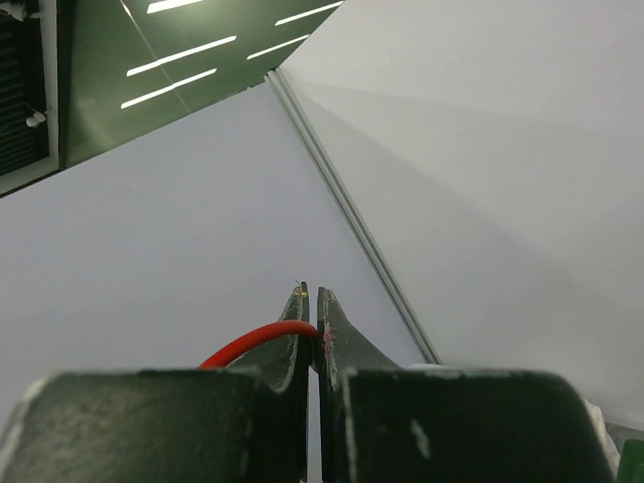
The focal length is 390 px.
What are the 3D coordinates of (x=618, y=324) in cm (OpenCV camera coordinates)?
(51.5, 14.2, 67.0)

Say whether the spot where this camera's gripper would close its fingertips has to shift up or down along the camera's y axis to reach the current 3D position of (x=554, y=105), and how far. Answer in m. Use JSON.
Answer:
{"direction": "up", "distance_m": 0.218}

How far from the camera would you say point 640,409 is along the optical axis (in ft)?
2.396

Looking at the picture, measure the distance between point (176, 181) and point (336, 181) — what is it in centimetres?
38.4

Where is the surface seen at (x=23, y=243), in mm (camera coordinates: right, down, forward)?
(-499, 1, 655)

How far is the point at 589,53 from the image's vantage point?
1.644ft

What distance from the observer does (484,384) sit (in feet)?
0.109

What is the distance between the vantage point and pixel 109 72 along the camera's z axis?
9.398ft

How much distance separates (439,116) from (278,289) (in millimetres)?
494

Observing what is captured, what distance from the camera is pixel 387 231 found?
96.7cm

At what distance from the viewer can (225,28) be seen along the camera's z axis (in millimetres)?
3040

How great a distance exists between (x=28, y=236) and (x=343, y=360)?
0.764 meters

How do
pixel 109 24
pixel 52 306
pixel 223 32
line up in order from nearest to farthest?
pixel 52 306 < pixel 109 24 < pixel 223 32

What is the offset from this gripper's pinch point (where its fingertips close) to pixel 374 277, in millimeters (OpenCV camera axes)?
(148, 72, 899)

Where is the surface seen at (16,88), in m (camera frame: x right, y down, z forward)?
(-2.074, -1.055, 2.658)

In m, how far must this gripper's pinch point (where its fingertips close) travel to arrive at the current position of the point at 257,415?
0.110

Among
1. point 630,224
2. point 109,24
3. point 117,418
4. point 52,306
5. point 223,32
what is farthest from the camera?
point 223,32

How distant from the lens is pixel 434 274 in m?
0.933

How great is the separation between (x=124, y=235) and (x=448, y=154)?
626 millimetres

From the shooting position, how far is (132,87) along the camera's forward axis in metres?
3.129

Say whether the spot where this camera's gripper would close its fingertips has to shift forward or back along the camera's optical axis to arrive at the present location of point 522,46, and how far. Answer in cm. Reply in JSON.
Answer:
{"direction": "forward", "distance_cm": 40.1}

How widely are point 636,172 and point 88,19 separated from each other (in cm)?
277.9

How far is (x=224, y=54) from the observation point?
334.9cm

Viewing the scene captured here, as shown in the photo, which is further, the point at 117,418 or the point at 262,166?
the point at 262,166

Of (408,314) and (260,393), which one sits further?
(408,314)

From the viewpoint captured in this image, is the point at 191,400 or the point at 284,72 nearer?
the point at 191,400

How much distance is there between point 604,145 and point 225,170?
679 millimetres
